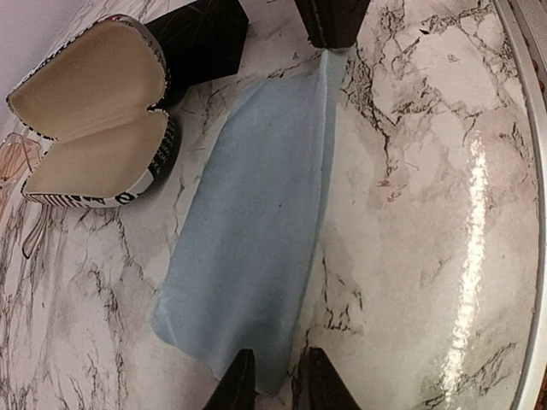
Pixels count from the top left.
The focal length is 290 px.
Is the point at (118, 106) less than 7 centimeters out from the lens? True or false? False.
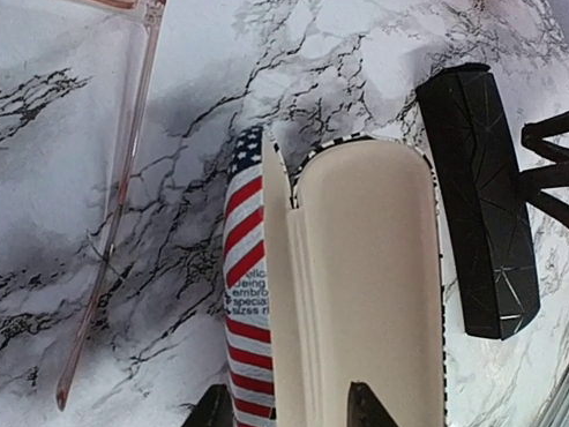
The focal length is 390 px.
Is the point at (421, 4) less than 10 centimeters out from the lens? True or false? False.
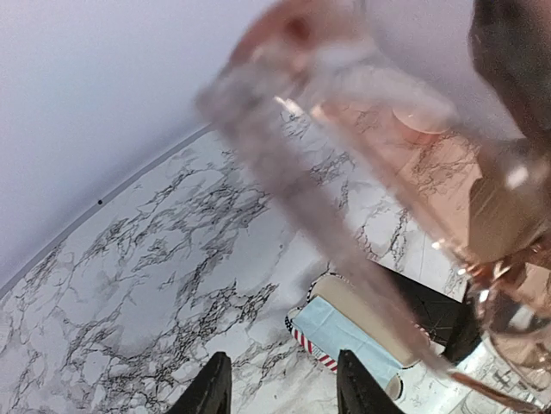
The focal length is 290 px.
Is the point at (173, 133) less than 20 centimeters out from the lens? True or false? False.
